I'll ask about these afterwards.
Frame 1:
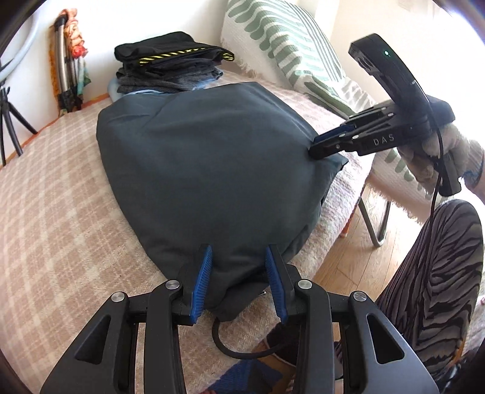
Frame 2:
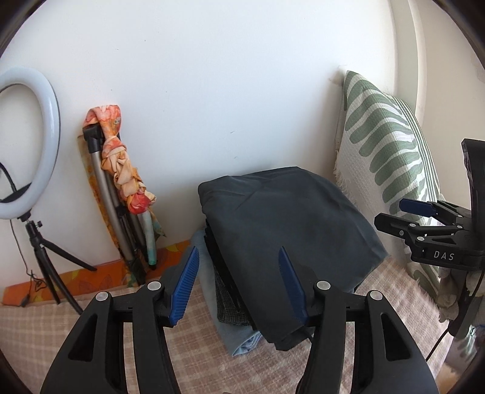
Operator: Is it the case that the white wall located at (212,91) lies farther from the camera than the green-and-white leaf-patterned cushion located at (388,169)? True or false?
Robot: false
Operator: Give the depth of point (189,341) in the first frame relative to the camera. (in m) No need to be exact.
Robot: about 0.10 m
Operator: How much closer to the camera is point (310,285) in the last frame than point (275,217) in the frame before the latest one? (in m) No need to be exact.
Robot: 0.06 m
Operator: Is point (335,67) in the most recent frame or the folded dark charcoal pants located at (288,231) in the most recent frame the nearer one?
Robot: the folded dark charcoal pants located at (288,231) in the most recent frame
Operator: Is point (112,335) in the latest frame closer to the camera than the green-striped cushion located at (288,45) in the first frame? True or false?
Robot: true
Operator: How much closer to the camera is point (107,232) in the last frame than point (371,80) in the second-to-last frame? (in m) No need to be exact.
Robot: 0.33 m
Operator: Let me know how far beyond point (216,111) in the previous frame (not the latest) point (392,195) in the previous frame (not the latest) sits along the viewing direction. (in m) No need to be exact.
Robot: about 0.19 m
